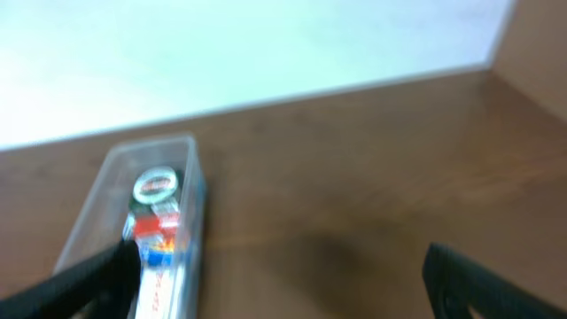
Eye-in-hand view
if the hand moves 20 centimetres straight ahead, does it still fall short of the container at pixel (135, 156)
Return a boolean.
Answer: true
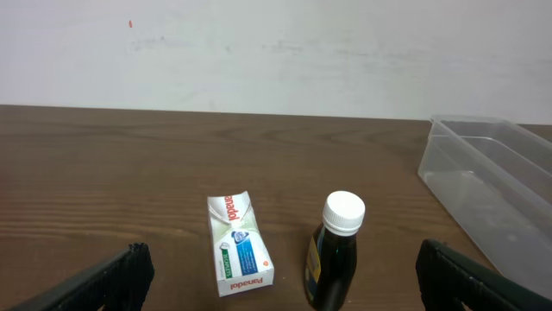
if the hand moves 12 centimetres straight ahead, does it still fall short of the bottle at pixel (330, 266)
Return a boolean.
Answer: false
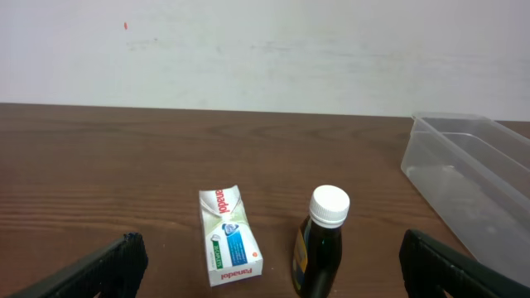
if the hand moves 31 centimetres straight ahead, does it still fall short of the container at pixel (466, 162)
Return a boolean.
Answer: false
